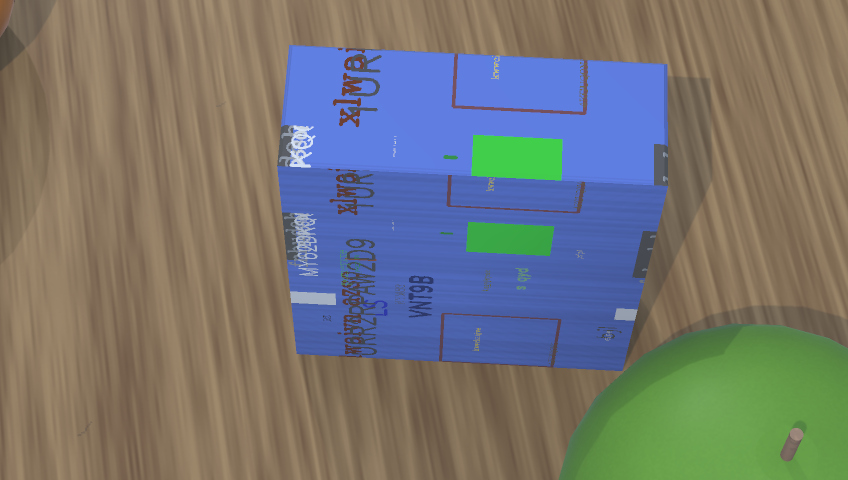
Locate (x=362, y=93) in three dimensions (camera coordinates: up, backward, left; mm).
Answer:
(29, -390, 12)

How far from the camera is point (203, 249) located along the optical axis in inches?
18.65

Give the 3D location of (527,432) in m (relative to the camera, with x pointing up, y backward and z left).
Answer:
(-0.044, -0.453, -0.024)

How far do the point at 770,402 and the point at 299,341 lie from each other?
0.403 feet

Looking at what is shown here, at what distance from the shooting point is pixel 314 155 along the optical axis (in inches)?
15.10

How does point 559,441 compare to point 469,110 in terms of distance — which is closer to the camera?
point 469,110

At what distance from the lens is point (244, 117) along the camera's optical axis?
1.612 feet

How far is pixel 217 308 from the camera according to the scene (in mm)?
466

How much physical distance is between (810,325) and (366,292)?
0.110m

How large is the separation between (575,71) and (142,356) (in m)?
0.132

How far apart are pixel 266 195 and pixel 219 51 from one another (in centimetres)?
4.4

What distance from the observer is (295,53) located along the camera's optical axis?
1.295 feet

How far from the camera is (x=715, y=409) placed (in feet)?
1.234

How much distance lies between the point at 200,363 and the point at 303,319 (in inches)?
1.25

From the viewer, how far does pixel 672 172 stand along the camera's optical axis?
486mm

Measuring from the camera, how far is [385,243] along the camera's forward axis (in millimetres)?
409

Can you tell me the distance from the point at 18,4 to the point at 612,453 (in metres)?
0.213

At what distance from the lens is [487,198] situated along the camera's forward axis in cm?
39.0

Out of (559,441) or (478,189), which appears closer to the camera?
(478,189)

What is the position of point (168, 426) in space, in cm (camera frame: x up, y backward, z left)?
(-4.3, -45.2, 5.8)
